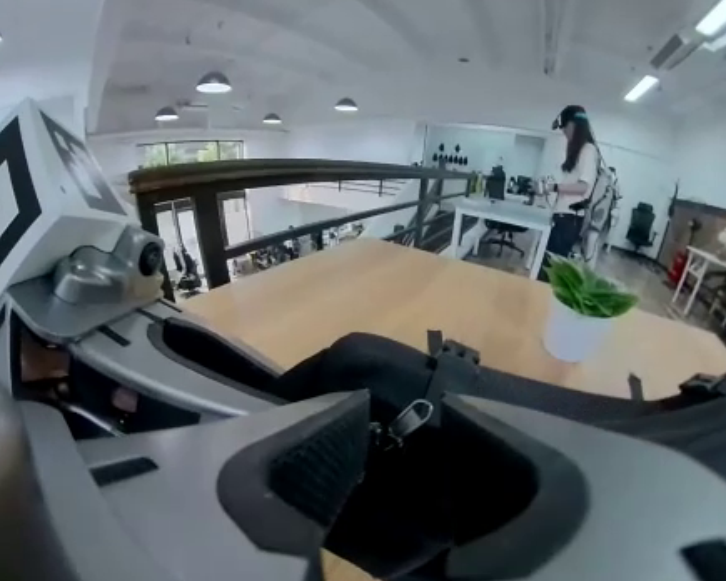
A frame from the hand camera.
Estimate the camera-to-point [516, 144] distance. about 15.0 feet
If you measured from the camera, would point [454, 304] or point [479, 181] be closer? point [454, 304]
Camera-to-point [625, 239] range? about 10.5 feet
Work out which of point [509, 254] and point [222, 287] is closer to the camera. point [222, 287]
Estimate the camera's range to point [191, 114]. about 15.1 feet
